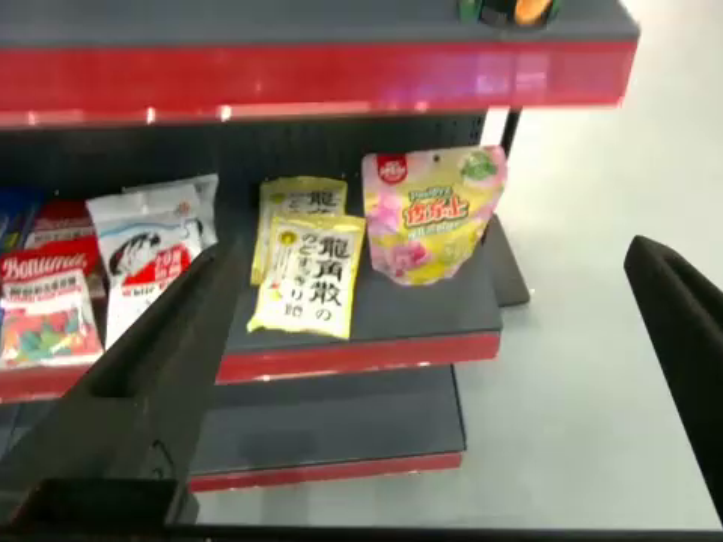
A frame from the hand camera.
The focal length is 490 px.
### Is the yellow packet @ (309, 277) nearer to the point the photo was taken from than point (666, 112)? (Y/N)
Y

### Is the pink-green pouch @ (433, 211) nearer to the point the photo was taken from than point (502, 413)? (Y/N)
Y

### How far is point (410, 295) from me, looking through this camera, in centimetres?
Close to 67.8 centimetres.

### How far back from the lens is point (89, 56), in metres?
Its depth is about 0.288 metres.

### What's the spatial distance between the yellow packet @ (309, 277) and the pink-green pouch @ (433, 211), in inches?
Roughly 7.4 inches in a straight line.

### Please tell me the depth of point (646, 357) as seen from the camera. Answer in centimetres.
Maybe 118.3 centimetres.

